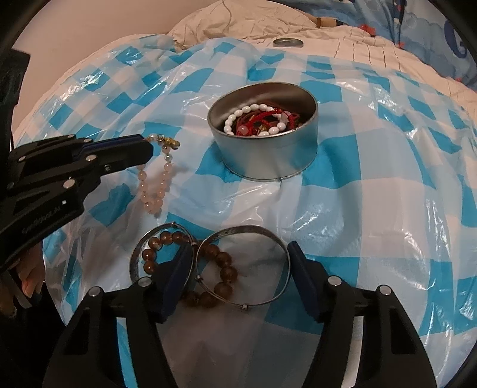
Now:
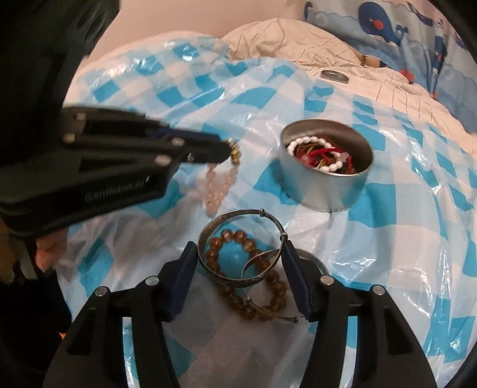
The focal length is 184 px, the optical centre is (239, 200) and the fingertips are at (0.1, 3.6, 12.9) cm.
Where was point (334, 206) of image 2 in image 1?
[283, 173]
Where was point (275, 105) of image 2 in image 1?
[213, 84]
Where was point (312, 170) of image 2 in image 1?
[248, 139]
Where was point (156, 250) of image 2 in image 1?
[114, 258]
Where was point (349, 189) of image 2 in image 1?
[295, 148]
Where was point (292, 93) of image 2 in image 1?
[231, 68]
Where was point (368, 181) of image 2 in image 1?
[322, 137]
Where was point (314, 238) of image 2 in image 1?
[260, 215]
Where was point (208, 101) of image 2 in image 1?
[153, 97]
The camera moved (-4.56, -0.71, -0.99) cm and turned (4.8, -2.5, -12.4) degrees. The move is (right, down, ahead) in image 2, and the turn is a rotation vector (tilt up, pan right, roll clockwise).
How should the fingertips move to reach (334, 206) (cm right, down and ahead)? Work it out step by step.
Same point in image 1: (283, 173)
Lens distortion: too large to triangulate
Depth: about 15.9 cm
Right of the camera: about 9.1 cm
Down from the camera: about 0.6 cm
From the fingertips = (right, down, depth) - fingertips = (9.1, 0.6, 15.9) - (0.1, 3.6, 12.9) = (9.0, -3.0, 3.0) cm
Would the fingertips close on that exact spot? no
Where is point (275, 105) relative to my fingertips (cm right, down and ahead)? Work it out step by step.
Same point in image 1: (213, 84)
Lens distortion: too large to triangulate
Depth: about 23.4 cm
Right of the camera: about 5.2 cm
Down from the camera: about -13.6 cm
From the fingertips = (right, down, depth) - fingertips = (5.2, -13.6, 23.4) - (0.1, 3.6, 12.9) = (5.1, -17.2, 10.5) cm
Would the fingertips close on that exact spot? no
